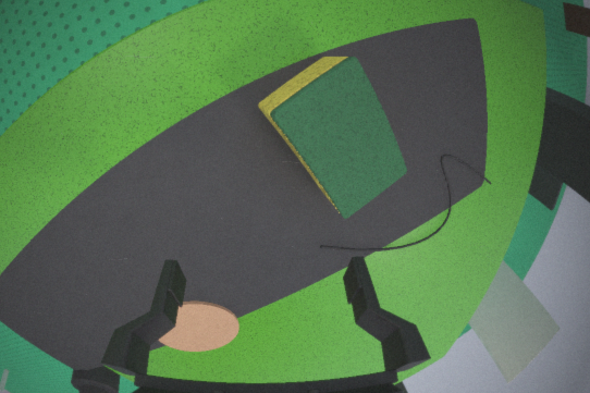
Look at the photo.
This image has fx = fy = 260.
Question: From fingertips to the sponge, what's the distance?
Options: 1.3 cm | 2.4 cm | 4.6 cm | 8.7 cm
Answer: 8.7 cm

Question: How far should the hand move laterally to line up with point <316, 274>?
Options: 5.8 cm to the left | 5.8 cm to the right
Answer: 5.8 cm to the right

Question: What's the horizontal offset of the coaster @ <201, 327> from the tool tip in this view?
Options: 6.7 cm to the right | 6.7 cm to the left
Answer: 6.7 cm to the left

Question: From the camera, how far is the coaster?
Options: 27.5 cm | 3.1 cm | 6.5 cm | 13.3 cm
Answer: 27.5 cm

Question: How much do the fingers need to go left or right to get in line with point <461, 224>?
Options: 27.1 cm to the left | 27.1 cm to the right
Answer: 27.1 cm to the right

